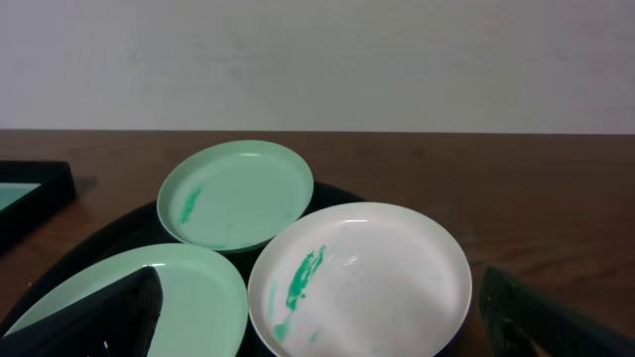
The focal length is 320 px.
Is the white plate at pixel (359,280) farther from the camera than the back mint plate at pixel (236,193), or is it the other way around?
Probably the back mint plate.
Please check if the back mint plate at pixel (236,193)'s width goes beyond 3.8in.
yes
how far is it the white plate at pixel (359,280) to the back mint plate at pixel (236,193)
19.3cm
